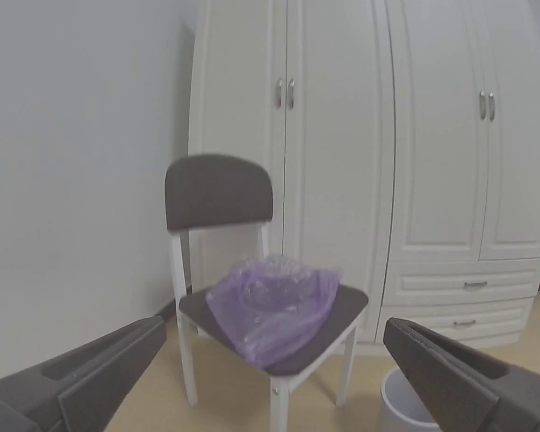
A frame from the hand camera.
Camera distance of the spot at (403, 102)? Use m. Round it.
Somewhere near 0.75 m.
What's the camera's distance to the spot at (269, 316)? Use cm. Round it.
That's 42 cm.
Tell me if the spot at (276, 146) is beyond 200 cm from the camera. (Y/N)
N
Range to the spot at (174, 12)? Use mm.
Close to 984 mm.
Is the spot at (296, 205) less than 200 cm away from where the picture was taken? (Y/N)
Y
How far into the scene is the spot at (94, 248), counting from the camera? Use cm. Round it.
About 74 cm from the camera.
